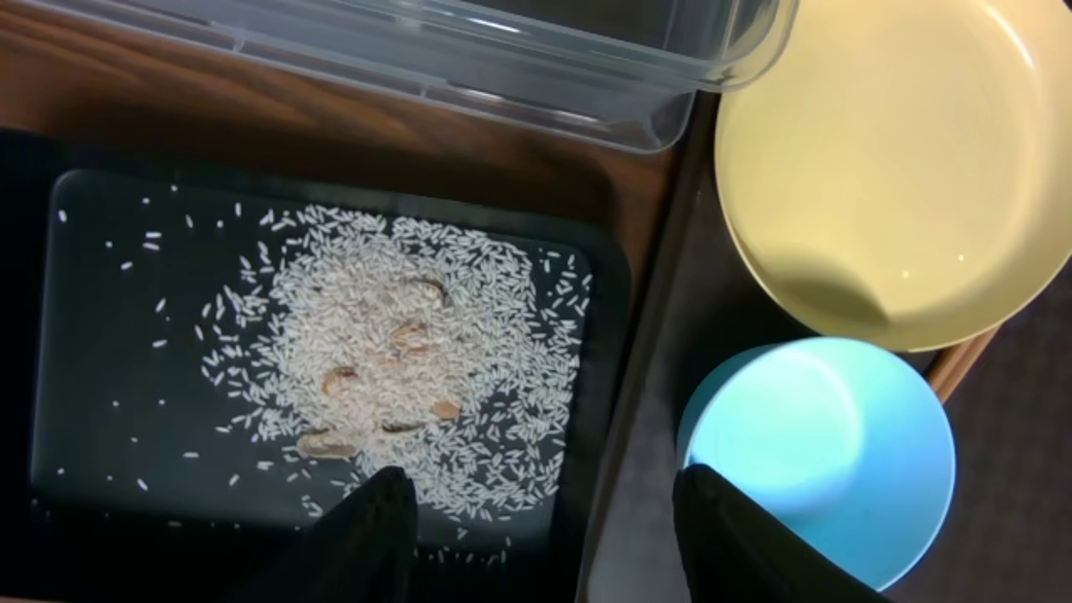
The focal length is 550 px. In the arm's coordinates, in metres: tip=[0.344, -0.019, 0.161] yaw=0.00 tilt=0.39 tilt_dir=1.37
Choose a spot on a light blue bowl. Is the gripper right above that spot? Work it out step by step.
Light blue bowl: at (816, 421)
Going straight down, the gripper lands at: (509, 348)
Gap right in the picture ≈ 0.153 m
Gap up in the picture ≈ -0.037 m
Picture right, in the arm's axes = (cos(yaw), sin(yaw)) = (cos(0.00), sin(0.00)) = (1.000, 0.000)
Picture up, in the arm's axes = (-sin(yaw), cos(yaw)) = (0.000, 1.000)
Move = gap right * picture right + gap up * picture up = 0.153 * (1.000, 0.000) + (-0.037) * (0.000, 1.000) = (0.153, -0.037) m
New position = tip + move = (0.344, -0.019) + (0.153, -0.037) = (0.497, -0.056) m
Length of the move = sqrt(0.153^2 + (-0.037)^2) = 0.157 m
Lined up (within 0.02 m)? 0.157 >= 0.02, so no
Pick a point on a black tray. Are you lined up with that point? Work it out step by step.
Black tray: at (94, 555)
Going straight down, the gripper lands at: (509, 348)
Gap right in the picture ≈ -0.194 m
Gap up in the picture ≈ -0.097 m
Picture right, in the arm's axes = (cos(yaw), sin(yaw)) = (cos(0.00), sin(0.00)) = (1.000, 0.000)
Picture up, in the arm's axes = (-sin(yaw), cos(yaw)) = (0.000, 1.000)
Move = gap right * picture right + gap up * picture up = -0.194 * (1.000, 0.000) + (-0.097) * (0.000, 1.000) = (-0.194, -0.097) m
New position = tip + move = (0.344, -0.019) + (-0.194, -0.097) = (0.150, -0.116) m
Length of the move = sqrt((-0.194)^2 + (-0.097)^2) = 0.217 m
Lined up (within 0.02 m)? 0.217 >= 0.02, so no
